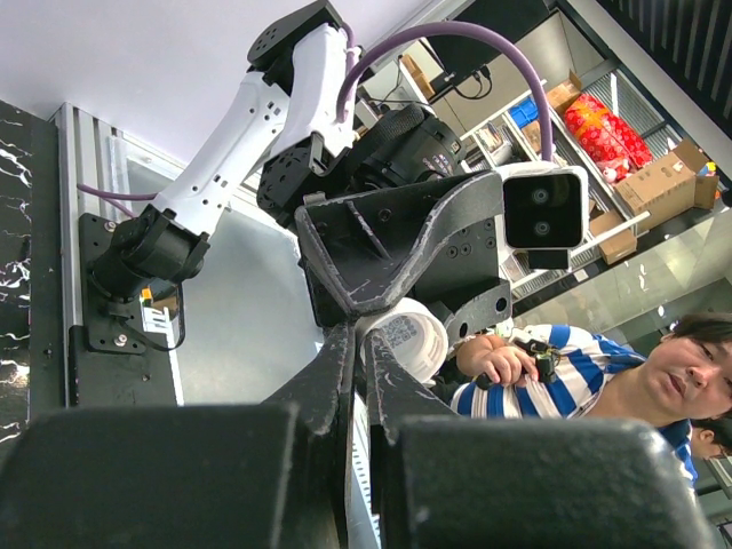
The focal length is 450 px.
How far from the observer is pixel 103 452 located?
34 millimetres

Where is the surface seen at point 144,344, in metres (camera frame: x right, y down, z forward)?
(-0.280, 0.083, 0.557)

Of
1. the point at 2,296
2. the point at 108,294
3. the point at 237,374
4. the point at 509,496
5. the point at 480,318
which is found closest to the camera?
the point at 509,496

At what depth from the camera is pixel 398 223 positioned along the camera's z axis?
20.8cm

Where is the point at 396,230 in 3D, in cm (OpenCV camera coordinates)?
(1.3, -2.2, 20.2)

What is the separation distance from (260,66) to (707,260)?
12.917ft

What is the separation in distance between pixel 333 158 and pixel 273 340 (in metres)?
0.491

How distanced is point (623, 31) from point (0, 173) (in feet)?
14.987

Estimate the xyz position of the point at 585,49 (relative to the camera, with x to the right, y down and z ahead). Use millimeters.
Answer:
(1869, -1969, 3793)

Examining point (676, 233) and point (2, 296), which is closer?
point (2, 296)

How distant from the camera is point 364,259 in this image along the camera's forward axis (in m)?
0.171

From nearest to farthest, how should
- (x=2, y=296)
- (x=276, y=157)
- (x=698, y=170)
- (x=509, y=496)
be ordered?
(x=509, y=496)
(x=276, y=157)
(x=2, y=296)
(x=698, y=170)

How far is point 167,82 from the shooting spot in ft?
2.327

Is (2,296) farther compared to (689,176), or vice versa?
(689,176)

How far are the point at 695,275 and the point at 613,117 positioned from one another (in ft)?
4.528

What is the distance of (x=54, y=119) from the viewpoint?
0.666m

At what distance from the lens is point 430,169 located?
291 mm

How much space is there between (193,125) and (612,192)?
3333mm

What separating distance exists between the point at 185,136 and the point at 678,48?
14.021 ft

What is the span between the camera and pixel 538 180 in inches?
9.65

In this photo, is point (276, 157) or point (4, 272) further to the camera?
point (4, 272)

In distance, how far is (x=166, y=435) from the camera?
0.114 feet

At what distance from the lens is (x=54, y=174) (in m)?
0.591
